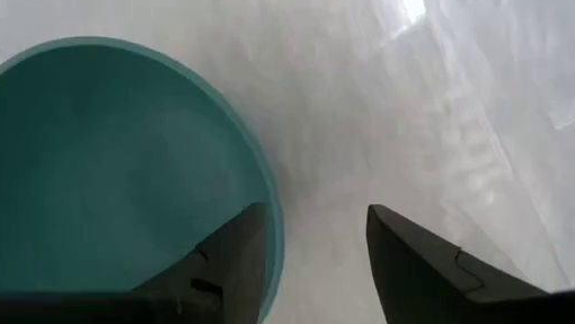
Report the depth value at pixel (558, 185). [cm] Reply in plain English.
Along the camera's viewing axis, pixel (558, 185) is 18.4 centimetres out.

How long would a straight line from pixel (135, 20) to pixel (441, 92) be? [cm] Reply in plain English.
Going straight from pixel (135, 20) to pixel (441, 92) covers 16.5 centimetres.

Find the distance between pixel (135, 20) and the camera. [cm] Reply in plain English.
In this image, the depth of pixel (135, 20) is roughly 19.7 centimetres.

